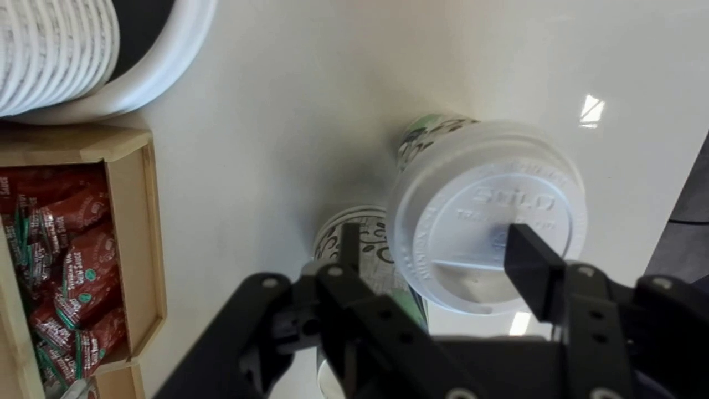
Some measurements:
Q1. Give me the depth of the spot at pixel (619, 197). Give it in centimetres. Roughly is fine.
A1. I'd say 30 cm.

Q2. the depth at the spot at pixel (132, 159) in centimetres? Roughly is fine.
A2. 27 cm.

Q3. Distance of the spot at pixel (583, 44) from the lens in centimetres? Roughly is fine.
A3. About 26 cm from the camera.

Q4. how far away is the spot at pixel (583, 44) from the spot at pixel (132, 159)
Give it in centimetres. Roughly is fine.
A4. I'd say 30 cm.

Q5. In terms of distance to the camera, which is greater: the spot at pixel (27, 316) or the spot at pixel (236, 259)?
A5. That's the spot at pixel (236, 259).

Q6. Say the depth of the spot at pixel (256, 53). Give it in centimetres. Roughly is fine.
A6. The spot at pixel (256, 53) sits about 26 cm away.

